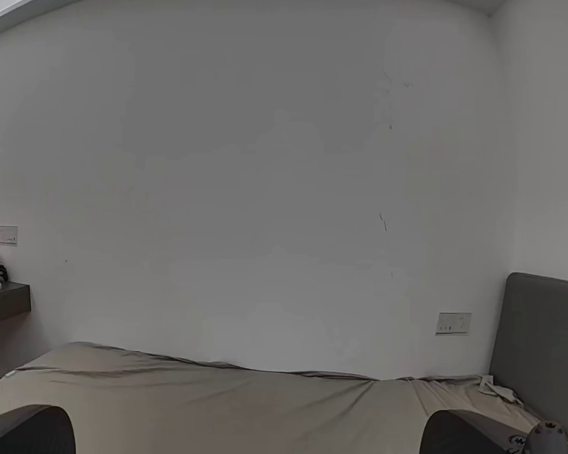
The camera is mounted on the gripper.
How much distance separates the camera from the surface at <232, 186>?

around 46.4 in

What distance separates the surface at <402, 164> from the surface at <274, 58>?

around 26.6 in

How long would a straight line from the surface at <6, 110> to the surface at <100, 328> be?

around 52.6 in

